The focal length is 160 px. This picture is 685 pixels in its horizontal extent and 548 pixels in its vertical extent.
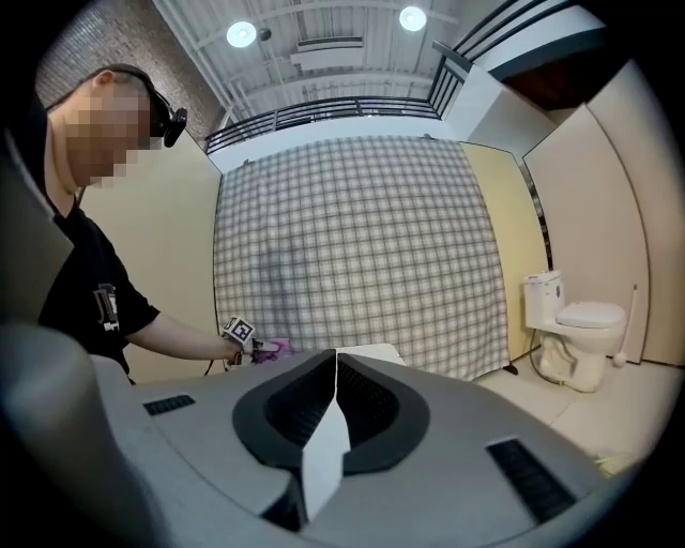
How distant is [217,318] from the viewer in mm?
921

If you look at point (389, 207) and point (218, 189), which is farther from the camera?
point (218, 189)

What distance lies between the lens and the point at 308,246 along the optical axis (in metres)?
0.884

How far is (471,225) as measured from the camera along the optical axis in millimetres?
845

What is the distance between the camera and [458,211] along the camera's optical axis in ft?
2.818

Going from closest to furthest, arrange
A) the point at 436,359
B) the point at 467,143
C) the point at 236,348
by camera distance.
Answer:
the point at 236,348, the point at 436,359, the point at 467,143

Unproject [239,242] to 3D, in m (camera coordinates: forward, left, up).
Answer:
(0.954, 0.660, 0.201)

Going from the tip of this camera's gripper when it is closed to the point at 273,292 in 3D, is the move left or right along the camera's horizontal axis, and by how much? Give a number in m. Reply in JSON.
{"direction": "left", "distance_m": 0.370}

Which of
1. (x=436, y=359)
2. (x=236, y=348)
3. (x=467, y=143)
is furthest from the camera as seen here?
(x=467, y=143)

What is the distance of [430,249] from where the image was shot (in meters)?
0.844

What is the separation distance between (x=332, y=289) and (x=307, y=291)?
135mm

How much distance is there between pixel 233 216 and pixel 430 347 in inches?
59.51

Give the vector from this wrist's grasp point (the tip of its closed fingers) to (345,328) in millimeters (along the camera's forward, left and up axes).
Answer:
(717, -36, -237)

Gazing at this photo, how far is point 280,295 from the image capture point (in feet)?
2.853

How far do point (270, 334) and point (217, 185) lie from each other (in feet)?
3.986

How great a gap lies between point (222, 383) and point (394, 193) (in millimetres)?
1059

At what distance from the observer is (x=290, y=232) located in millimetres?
905

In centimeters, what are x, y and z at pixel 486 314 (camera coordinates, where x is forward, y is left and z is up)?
(78.7, -91.8, -25.8)

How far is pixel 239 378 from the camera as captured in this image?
2.50 inches

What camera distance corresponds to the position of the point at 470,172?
2.905ft

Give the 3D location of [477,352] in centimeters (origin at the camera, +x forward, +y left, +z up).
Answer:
(76.8, -86.9, -50.1)

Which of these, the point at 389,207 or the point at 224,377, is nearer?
the point at 224,377

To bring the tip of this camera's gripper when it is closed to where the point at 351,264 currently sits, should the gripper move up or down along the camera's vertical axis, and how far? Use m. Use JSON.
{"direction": "up", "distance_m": 0.096}

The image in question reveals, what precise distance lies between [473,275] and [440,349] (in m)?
0.485

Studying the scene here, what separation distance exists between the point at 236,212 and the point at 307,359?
1239mm

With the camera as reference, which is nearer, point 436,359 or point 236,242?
point 436,359

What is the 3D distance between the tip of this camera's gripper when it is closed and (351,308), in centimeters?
74.1
